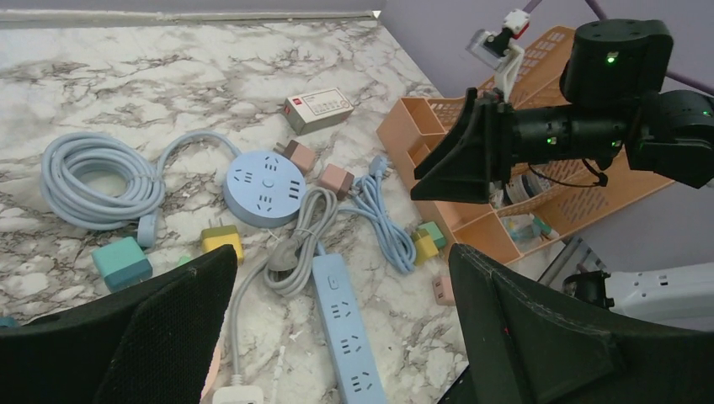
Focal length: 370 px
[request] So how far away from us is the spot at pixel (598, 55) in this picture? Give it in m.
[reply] 0.30 m.
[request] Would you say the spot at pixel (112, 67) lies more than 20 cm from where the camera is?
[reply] Yep.
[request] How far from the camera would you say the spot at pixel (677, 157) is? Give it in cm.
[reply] 31 cm.
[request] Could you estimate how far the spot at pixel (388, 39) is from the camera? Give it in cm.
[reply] 90 cm.
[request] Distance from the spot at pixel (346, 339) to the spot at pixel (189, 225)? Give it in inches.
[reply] 9 in.
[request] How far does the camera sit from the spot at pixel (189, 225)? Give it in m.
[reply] 0.44 m.
